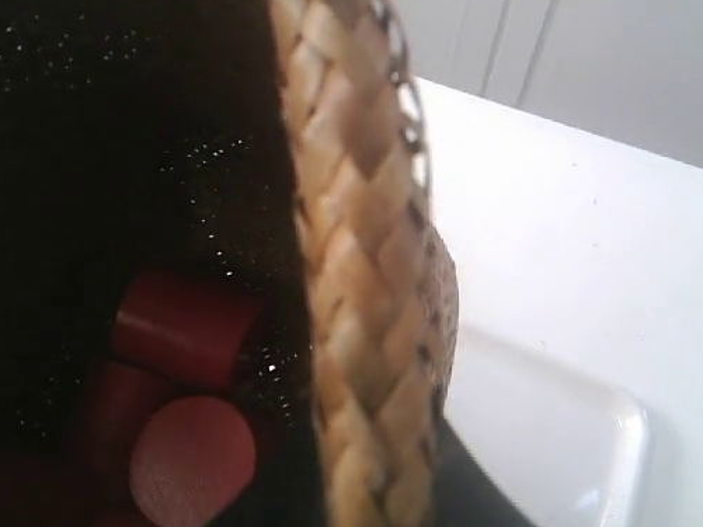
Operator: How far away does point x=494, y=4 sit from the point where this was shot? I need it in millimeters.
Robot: 610 millimeters
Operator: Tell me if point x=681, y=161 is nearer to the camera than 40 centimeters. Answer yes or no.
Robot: no
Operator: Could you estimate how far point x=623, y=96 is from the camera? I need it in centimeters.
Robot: 62.5 centimeters
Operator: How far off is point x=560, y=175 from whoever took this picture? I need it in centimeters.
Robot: 61.5 centimeters
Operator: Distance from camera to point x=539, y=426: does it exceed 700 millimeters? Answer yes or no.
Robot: no
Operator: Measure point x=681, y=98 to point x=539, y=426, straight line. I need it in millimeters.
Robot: 342 millimeters
